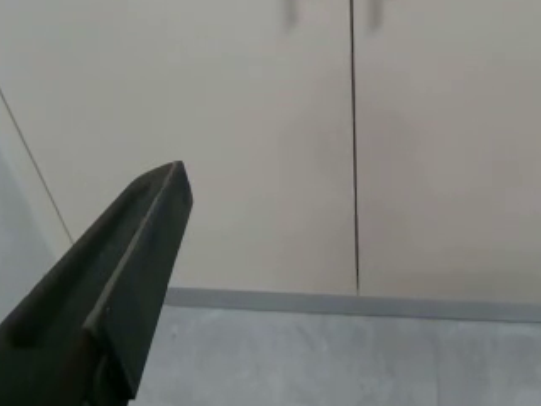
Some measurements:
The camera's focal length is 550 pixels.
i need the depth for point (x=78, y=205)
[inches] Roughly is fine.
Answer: That's 29 inches.
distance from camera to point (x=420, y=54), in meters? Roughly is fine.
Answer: Depth: 0.52 meters.
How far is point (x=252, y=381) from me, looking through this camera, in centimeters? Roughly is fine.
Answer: That's 82 centimeters.
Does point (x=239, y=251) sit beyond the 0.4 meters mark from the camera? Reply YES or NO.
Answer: YES
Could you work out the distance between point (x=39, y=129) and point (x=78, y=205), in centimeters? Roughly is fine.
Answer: About 12 centimeters, straight-line.
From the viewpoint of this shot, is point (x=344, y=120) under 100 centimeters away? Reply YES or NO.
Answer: YES
